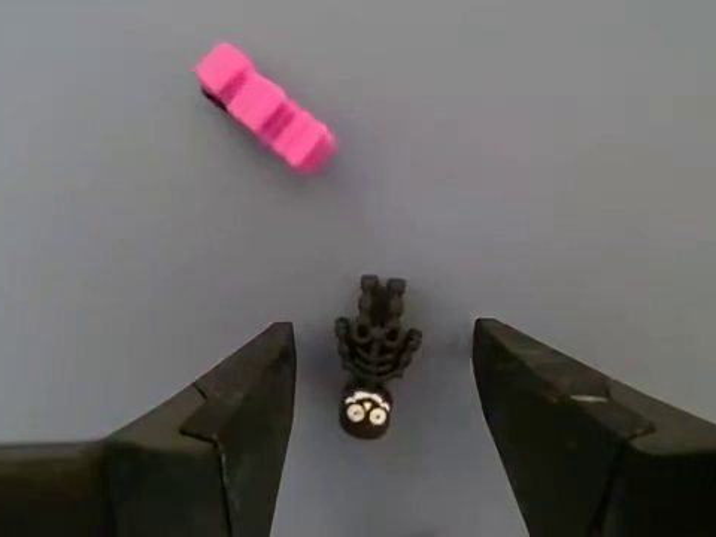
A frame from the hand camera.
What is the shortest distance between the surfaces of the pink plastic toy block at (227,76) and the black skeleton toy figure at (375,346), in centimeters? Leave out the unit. 2.5
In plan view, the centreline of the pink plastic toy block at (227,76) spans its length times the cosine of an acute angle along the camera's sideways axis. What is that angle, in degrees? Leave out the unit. 43
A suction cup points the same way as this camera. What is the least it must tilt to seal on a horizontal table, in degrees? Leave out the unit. 1
